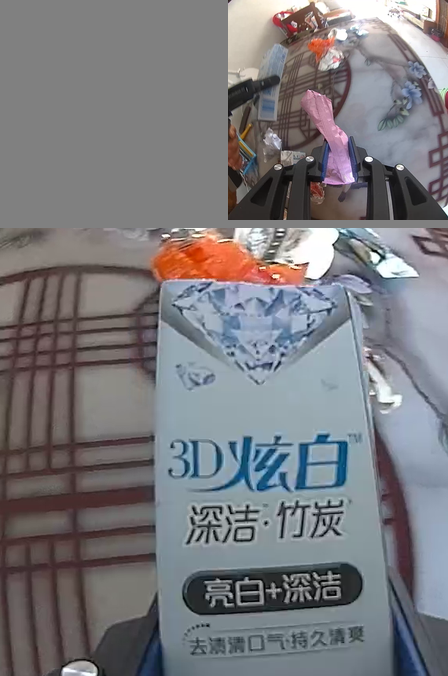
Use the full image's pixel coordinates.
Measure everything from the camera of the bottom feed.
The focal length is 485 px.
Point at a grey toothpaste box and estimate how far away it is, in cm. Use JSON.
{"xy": [273, 562], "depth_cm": 9.6}
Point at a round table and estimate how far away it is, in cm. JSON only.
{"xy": [37, 468], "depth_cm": 26.1}
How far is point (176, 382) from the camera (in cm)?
10.4
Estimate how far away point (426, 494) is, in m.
0.312
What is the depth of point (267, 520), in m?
0.099
